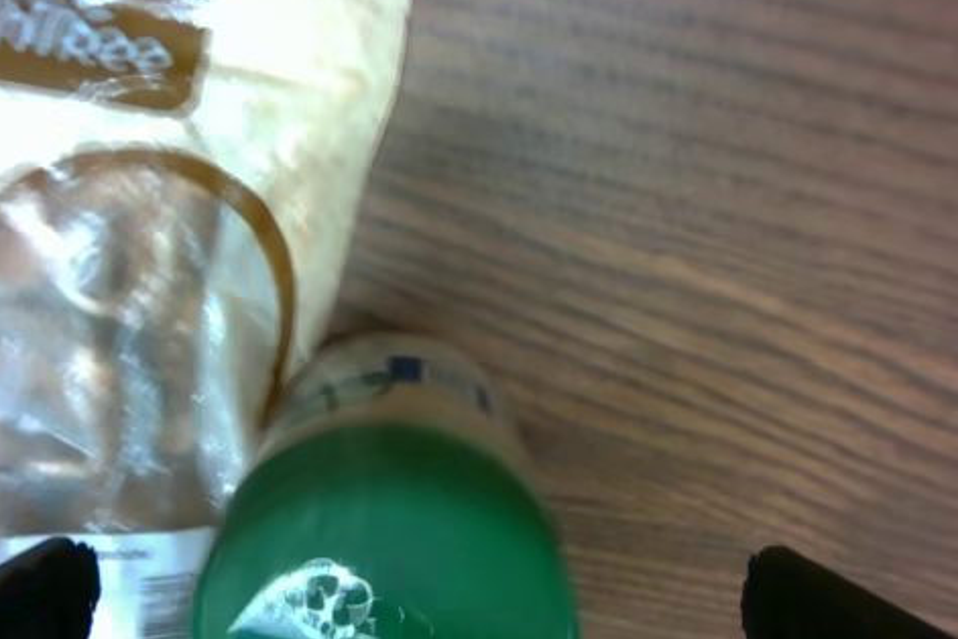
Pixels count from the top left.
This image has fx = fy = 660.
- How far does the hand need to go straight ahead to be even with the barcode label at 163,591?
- 0.053m
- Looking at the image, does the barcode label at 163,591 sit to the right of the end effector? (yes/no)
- no
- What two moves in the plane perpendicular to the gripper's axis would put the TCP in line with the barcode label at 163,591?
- 0.068m to the left / 0.058m down
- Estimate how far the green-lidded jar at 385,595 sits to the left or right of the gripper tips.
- 0.006m to the left
